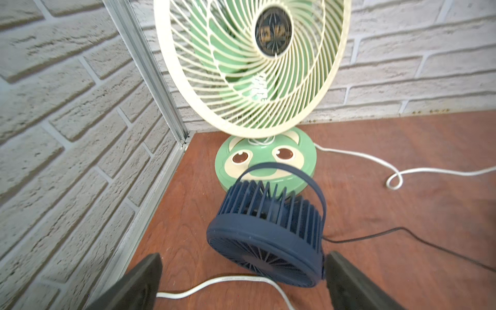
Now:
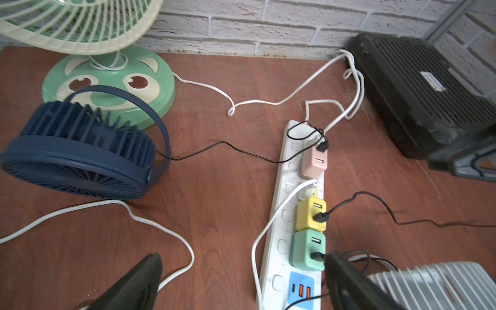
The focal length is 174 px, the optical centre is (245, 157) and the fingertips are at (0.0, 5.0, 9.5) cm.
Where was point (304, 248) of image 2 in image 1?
out of view
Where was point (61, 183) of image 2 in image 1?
[236, 256]
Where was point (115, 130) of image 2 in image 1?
[283, 204]
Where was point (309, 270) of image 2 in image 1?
out of view
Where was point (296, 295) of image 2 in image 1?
out of view
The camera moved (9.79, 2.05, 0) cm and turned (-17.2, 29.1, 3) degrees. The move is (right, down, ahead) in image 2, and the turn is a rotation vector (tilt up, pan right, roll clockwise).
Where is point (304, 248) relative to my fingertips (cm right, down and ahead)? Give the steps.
Same point in image 1: out of view, so can't triangulate
Depth by eye ≈ 21.0 cm
Right of the camera ≈ 7.2 cm
Down from the camera ≈ 10.3 cm
Offset = (right, down, depth) - fingertips = (7.2, 10.3, 21.0) - (0.0, 5.0, 9.5) = (7.2, 5.3, 11.5) cm
Between the fingers? no
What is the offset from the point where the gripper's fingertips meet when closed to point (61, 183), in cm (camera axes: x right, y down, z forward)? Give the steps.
Same point in image 1: (236, 256)
Lens distortion: small
With the camera's turn undone = (236, 256) rotated by (17.2, -29.1, -3) degrees = (148, 207)
Shift in x = 148 - 61 = 87 px
Pixels from centre = 148 - 245 = -97 px
Depth = (focal length × move right - pixels from centre × move ahead) / shift = (174 × 9.79 - (-97) × 0) / 87 = (1703.46 - 0) / 87 = 1703.46 / 87 = 19.6 cm
Right of the camera ≈ -20.8 cm
Down from the camera ≈ 2.7 cm
Offset = (right, down, depth) - fingertips = (-20.8, 2.7, 19.6) - (0.0, 5.0, 9.5) = (-20.8, -2.3, 10.1) cm
Between the fingers? no
